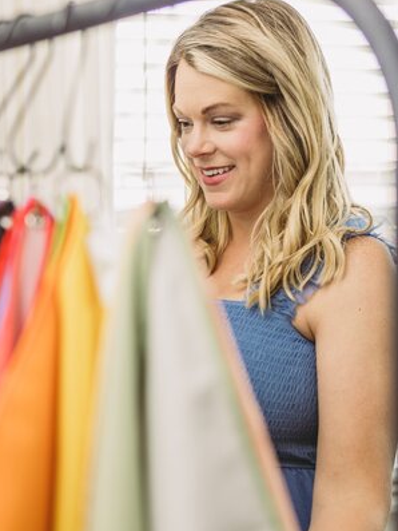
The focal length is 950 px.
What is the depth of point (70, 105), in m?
0.61
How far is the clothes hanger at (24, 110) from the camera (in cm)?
65.3
